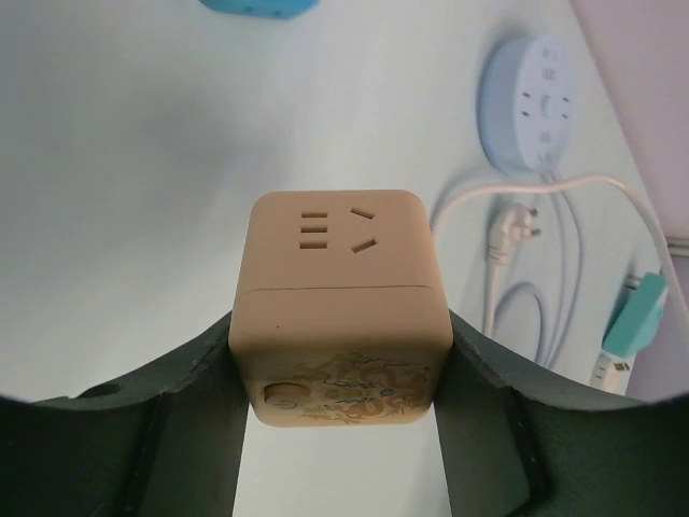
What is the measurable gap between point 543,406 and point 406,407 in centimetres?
6.2

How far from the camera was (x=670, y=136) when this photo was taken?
1.651 ft

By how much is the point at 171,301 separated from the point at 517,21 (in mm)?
321

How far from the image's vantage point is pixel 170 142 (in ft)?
0.546

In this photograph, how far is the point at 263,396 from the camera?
11.2cm

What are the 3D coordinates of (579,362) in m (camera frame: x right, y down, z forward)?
(0.301, 0.131, 0.542)

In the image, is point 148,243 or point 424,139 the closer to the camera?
point 148,243

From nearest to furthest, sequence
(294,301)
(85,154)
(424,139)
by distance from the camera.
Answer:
(294,301), (85,154), (424,139)

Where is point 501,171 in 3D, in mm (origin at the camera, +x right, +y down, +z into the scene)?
(122, -72, 333)

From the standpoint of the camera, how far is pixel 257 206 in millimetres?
132

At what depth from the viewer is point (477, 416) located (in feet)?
0.304

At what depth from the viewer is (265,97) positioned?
191mm

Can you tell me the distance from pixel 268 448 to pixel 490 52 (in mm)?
301

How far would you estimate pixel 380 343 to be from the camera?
0.327ft

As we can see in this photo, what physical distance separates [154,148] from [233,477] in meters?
0.122

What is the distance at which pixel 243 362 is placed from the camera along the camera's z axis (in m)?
0.102

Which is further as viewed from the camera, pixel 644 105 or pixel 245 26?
pixel 644 105
